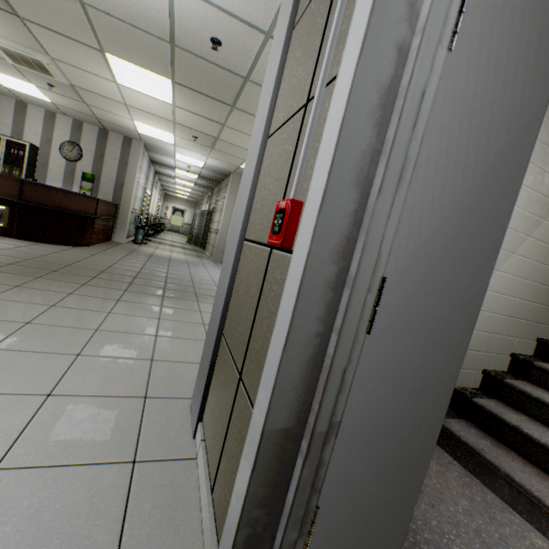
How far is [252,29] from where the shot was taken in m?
2.94

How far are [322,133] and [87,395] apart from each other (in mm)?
1864

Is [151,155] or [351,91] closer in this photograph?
[351,91]

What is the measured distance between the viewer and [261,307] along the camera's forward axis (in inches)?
38.2

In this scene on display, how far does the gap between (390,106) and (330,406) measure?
0.80 metres

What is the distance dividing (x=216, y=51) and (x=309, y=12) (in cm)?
286

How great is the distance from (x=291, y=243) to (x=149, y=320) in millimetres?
2667

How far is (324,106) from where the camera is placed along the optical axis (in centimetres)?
80

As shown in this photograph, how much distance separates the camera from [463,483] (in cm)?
166

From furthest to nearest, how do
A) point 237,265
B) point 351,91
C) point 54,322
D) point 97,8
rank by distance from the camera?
point 97,8 > point 54,322 > point 237,265 > point 351,91

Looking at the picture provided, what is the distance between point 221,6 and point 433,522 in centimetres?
432

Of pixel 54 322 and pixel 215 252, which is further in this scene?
pixel 215 252

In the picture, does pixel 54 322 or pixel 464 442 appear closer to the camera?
pixel 464 442

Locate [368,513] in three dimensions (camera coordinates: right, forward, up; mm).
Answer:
(312, 912, -793)

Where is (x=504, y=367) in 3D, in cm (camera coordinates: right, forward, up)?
(204, 243, -82)

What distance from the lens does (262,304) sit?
960 millimetres

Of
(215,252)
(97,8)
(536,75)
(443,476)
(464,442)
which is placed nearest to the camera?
(536,75)

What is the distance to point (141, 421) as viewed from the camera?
152cm

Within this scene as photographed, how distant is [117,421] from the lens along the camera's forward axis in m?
1.48

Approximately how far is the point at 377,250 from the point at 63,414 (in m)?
1.74

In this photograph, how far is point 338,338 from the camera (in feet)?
2.39

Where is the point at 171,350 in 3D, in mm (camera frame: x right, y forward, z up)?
(-909, 2434, -673)

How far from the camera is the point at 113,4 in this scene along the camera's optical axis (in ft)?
10.1
